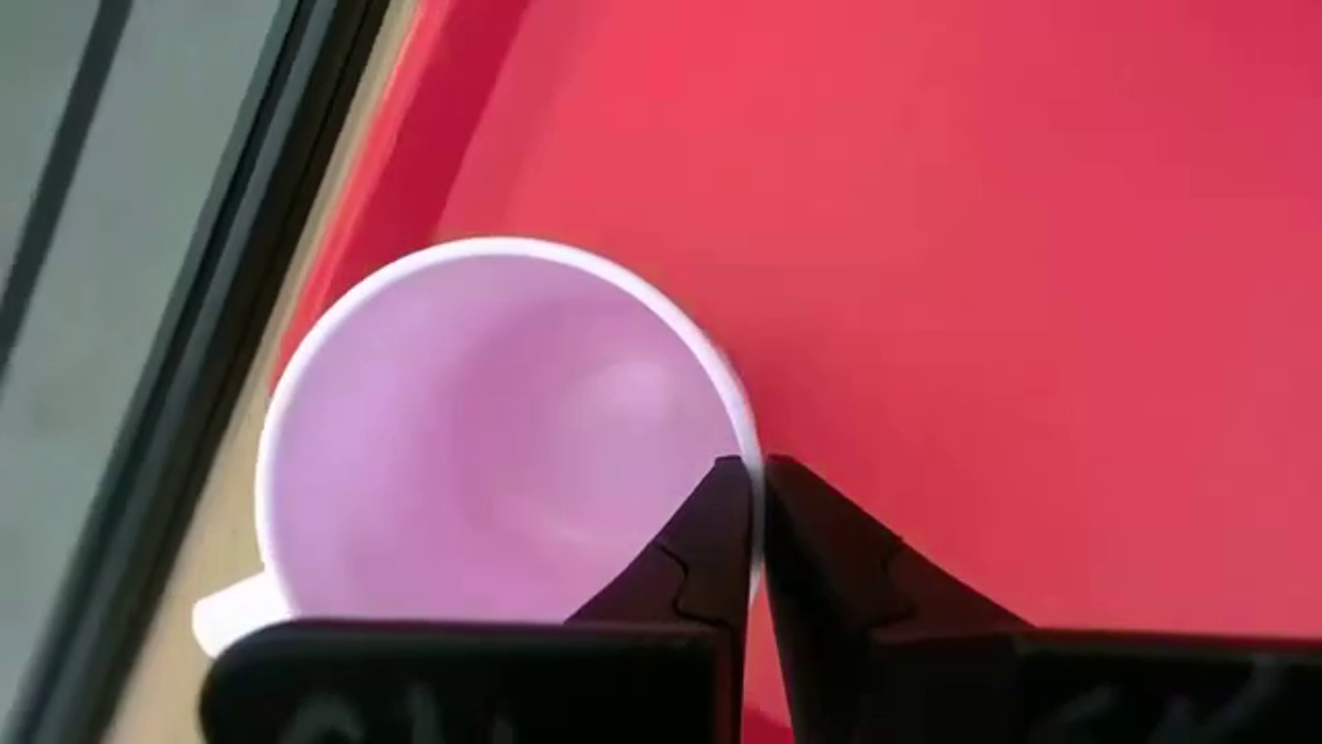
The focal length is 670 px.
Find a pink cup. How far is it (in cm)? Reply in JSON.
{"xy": [507, 414], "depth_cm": 14.6}
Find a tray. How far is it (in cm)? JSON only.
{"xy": [965, 199], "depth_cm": 18.8}
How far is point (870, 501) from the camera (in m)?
0.190
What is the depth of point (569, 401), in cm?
15.1
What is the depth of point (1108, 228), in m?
0.181
